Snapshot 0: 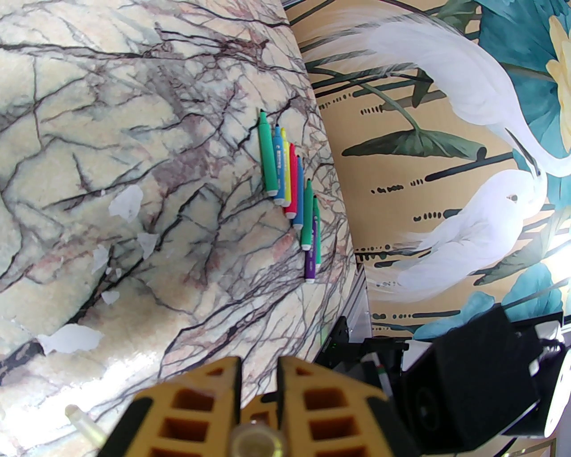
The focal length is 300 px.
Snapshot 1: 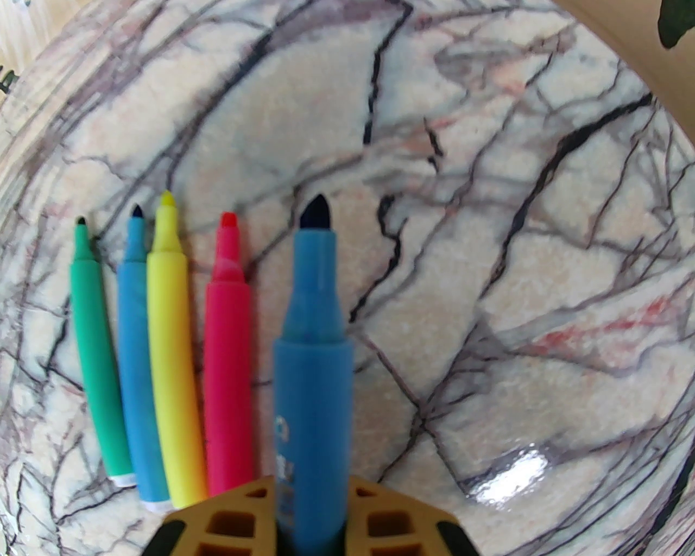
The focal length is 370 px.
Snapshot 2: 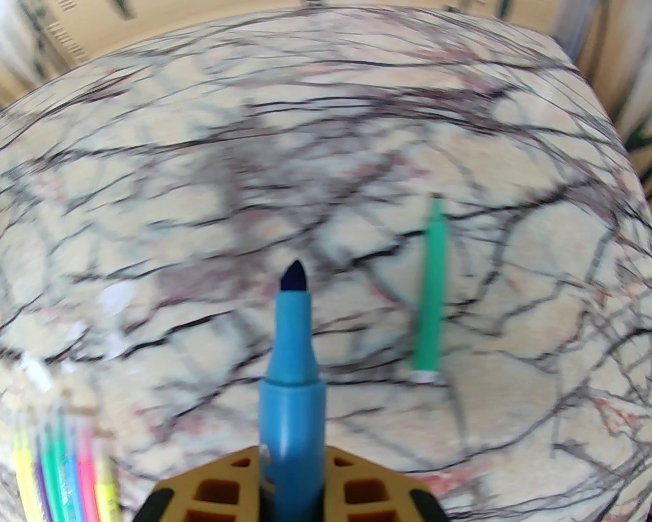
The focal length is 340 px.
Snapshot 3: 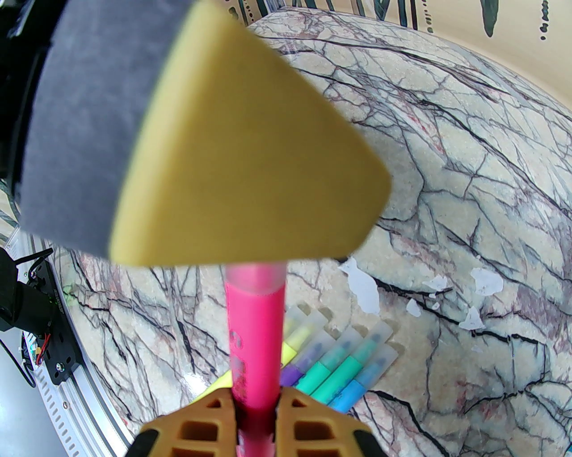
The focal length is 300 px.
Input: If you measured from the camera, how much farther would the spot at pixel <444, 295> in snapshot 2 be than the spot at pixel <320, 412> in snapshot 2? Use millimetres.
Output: 125 mm behind.
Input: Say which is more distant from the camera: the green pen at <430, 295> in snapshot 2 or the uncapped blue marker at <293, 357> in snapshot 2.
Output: The green pen, by depth.
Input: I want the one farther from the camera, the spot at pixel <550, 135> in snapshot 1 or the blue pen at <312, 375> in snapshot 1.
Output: The more distant is the spot at pixel <550, 135> in snapshot 1.
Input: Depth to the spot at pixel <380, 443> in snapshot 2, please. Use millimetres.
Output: About 174 mm from the camera.
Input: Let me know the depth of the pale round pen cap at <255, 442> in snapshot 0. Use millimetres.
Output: Around 51 mm.
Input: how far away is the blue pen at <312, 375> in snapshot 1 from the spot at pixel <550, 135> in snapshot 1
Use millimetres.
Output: Estimated: 124 mm.
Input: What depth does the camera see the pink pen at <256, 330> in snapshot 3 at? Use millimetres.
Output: I'd estimate 74 mm.
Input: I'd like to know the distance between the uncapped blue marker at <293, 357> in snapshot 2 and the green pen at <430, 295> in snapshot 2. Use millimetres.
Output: Estimated: 146 mm.
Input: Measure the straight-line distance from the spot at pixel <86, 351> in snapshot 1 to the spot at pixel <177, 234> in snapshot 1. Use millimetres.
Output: 62 mm or so.
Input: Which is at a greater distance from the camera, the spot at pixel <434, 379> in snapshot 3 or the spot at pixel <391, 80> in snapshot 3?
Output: The spot at pixel <391, 80> in snapshot 3 is farther.
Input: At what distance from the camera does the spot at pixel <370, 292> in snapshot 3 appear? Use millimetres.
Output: Looks like 226 mm.
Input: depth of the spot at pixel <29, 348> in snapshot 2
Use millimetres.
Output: Roughly 228 mm from the viewpoint.
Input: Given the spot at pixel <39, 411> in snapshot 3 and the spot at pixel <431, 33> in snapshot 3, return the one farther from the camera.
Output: The spot at pixel <431, 33> in snapshot 3, I'd say.
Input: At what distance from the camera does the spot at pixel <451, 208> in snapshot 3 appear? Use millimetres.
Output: I'd estimate 232 mm.
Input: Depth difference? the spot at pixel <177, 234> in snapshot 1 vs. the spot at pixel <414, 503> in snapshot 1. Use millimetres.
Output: I'd say 69 mm.
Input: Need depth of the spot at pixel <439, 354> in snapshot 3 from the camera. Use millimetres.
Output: Maybe 183 mm.
